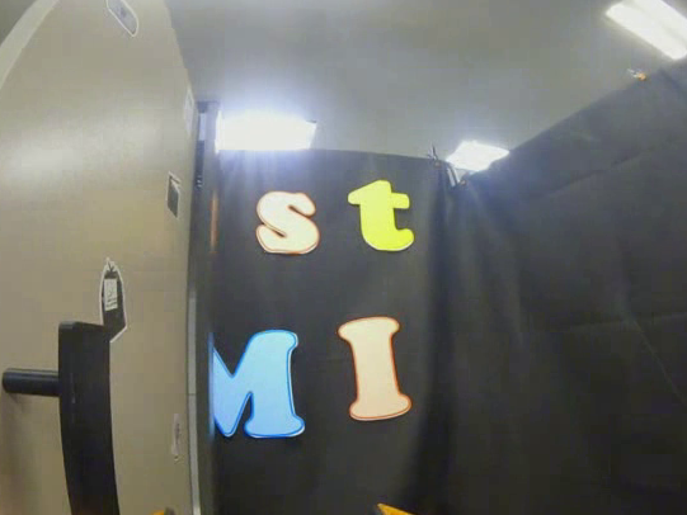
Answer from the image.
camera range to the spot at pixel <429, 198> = 53.8 in.
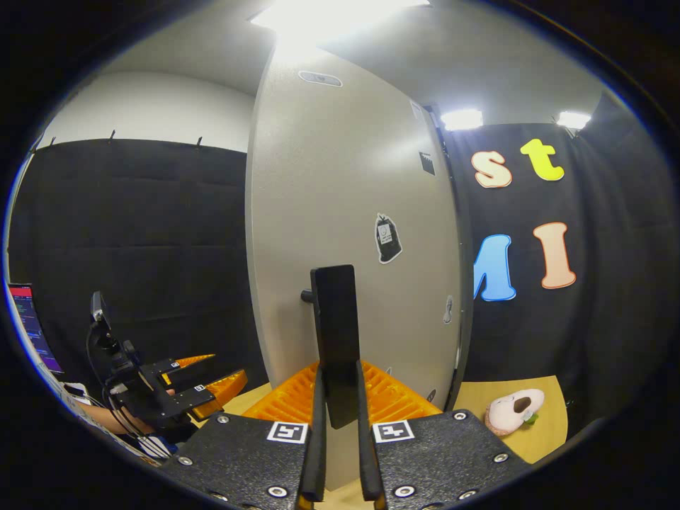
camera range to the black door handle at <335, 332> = 5.2 in.
